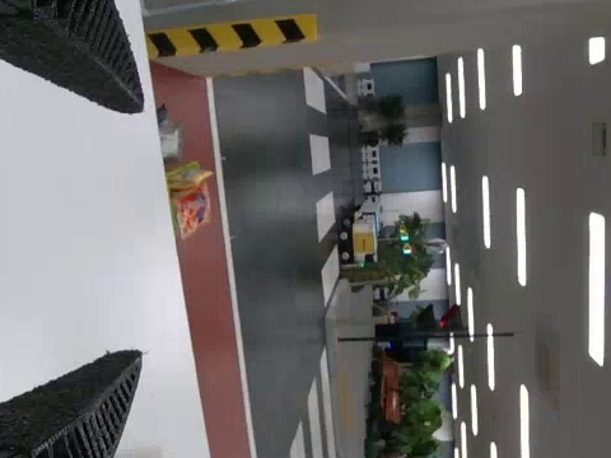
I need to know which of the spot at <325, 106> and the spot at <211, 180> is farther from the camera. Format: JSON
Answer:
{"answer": "spot at <325, 106>"}
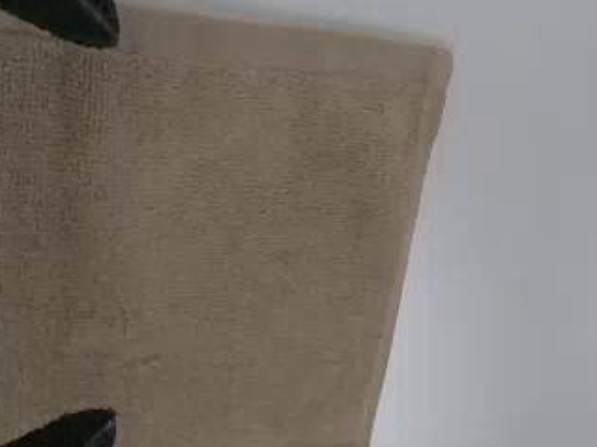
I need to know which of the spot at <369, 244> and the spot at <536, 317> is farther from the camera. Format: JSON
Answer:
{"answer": "spot at <536, 317>"}
